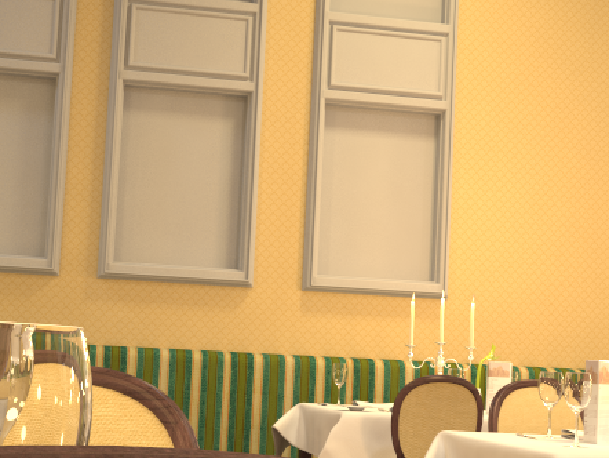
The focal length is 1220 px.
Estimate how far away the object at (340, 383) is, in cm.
660.6
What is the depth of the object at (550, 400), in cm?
426.5
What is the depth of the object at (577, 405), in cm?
377.6
